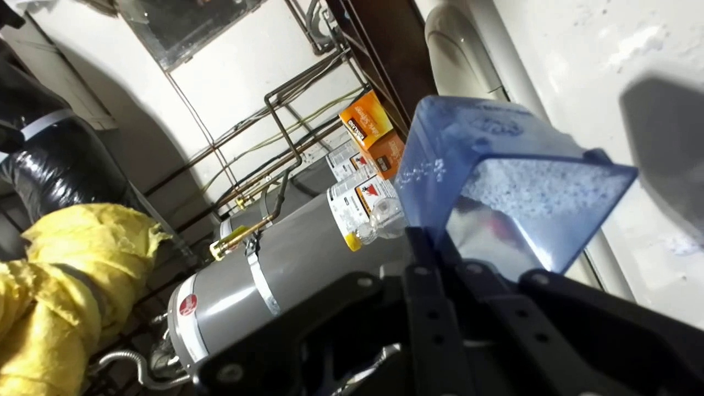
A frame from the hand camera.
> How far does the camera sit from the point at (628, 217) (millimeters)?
248 millimeters
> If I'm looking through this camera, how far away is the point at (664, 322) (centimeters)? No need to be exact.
10 centimeters
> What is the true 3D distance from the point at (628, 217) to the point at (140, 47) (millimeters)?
2381 millimeters
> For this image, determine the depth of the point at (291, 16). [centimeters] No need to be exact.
210 centimeters
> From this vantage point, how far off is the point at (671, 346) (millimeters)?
93 millimeters
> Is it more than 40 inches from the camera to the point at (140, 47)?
yes
